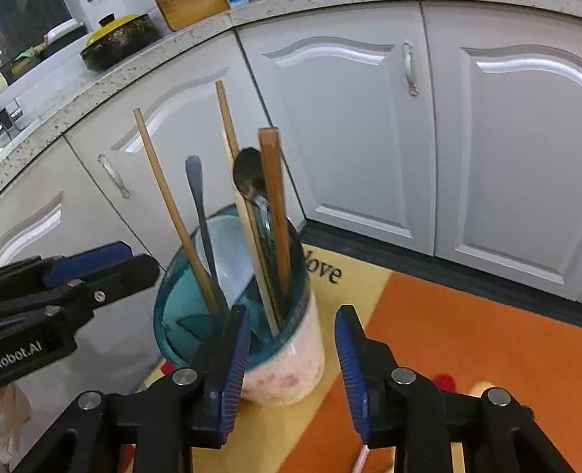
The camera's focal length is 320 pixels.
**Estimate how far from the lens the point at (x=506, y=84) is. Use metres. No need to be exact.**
about 0.41 m

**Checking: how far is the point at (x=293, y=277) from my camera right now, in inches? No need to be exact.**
about 8 in

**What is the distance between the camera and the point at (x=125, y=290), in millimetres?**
about 142 mm

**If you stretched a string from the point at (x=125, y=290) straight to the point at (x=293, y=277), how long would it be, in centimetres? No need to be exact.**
about 10 cm

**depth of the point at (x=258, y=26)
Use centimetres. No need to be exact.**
about 62 cm

